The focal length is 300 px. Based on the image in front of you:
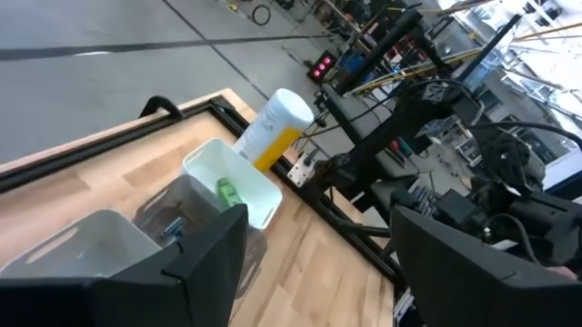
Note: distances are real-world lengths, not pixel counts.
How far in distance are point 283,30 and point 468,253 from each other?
515.2 cm

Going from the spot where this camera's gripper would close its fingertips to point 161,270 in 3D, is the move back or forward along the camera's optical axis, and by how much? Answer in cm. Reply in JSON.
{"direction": "back", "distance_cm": 4.9}

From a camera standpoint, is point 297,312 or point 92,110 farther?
point 92,110

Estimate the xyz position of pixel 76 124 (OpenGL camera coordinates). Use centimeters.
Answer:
(-111.0, 21.2, -149.4)

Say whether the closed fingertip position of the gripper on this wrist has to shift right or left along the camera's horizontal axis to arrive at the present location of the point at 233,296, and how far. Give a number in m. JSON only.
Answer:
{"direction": "left", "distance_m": 0.029}

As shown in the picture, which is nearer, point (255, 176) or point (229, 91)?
point (255, 176)

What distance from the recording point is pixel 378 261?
83.6 cm

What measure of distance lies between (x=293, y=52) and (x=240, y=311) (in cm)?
436.7

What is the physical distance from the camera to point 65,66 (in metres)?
1.693

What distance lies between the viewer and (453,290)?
0.235ft

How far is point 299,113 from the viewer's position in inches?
25.23

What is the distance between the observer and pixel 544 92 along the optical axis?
3459 millimetres

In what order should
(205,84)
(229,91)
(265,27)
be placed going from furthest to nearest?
(265,27), (205,84), (229,91)

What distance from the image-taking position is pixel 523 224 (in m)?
0.375

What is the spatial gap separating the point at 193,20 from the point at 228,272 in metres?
3.556

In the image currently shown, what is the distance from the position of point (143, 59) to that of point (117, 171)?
2015mm

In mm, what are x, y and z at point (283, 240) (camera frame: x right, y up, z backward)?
(-23, -169, -675)

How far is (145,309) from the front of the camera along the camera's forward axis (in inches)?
1.81

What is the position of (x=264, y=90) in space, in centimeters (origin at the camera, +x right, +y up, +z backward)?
(-30.2, 78.4, -304.0)

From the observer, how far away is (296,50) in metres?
4.549

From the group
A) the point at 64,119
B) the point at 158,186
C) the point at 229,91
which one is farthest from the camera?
the point at 64,119

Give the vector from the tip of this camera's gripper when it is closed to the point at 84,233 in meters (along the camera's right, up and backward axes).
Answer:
(-0.281, -0.068, -0.267)

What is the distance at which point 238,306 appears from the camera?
1.645 ft

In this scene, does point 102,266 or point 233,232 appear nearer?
point 233,232

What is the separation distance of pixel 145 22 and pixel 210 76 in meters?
0.709

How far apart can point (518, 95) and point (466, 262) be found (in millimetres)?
4567

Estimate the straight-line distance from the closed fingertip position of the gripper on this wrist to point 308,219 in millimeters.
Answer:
684
